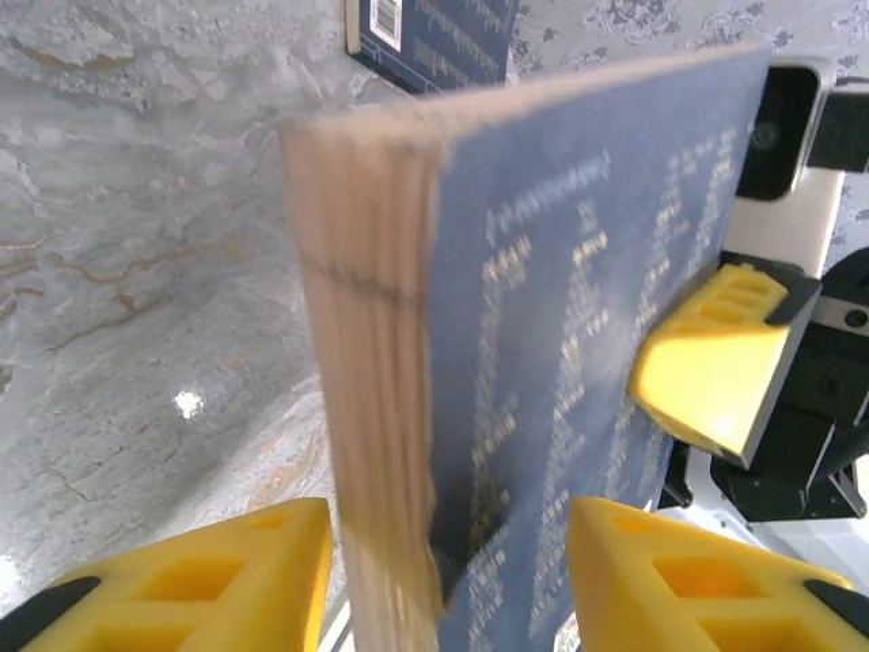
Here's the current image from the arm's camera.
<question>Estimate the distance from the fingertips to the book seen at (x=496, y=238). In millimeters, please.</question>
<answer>55</answer>
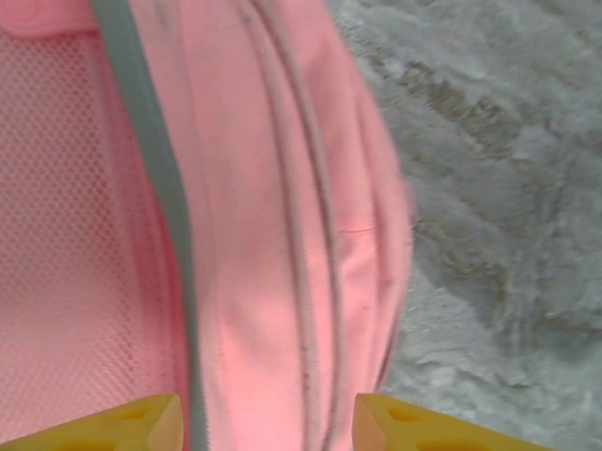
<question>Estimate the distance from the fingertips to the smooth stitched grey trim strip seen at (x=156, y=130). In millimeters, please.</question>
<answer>77</answer>
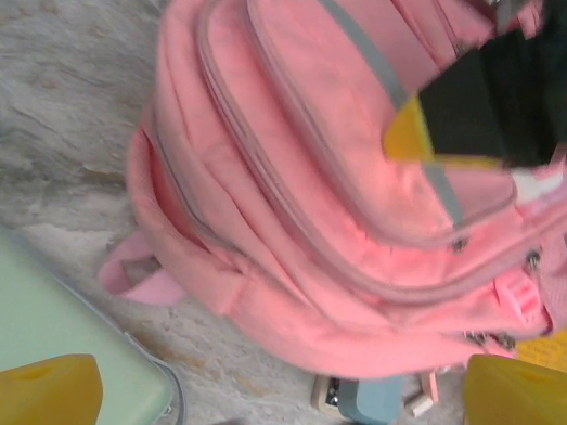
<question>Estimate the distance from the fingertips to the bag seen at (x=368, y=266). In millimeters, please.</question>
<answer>162</answer>
